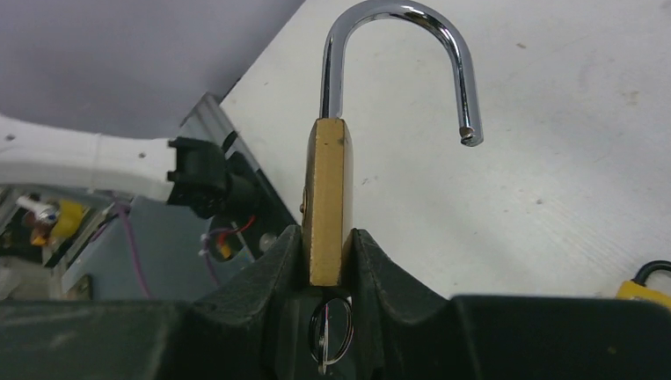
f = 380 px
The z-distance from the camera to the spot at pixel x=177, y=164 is 46.4 centimeters.
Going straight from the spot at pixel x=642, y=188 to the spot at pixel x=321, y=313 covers 34.7 centimeters.
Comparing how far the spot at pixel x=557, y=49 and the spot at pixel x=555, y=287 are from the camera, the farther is the spot at pixel x=557, y=49.
